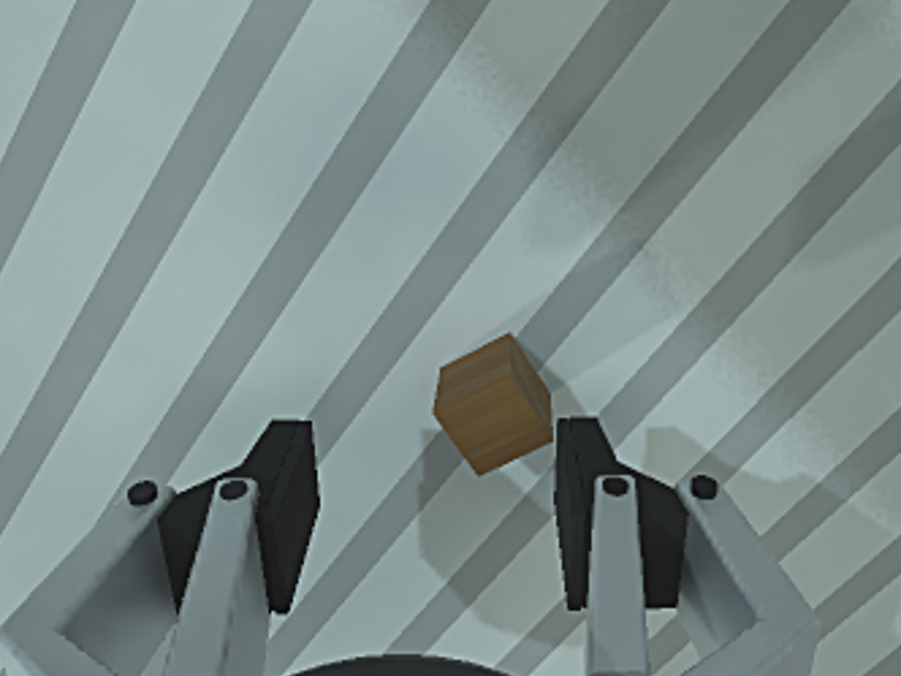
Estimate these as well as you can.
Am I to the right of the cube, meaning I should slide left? No.
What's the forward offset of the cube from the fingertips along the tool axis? ~1.4cm.
